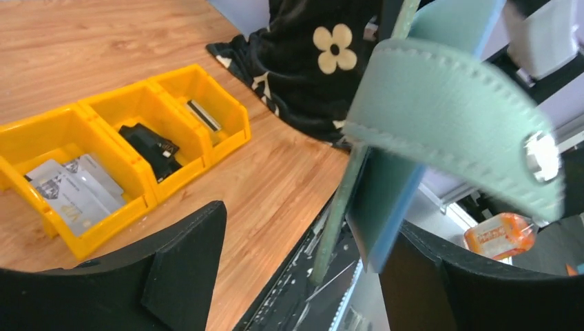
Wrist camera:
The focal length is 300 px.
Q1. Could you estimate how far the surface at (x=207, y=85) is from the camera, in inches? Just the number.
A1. 23.4

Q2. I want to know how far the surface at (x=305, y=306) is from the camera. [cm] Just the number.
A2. 50.5

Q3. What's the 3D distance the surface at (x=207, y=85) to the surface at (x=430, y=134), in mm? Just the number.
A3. 587

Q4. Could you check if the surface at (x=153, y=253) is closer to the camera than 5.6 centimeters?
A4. Nope.

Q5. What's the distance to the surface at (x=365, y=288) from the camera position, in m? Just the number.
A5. 0.588

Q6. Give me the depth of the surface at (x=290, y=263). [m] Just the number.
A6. 0.541

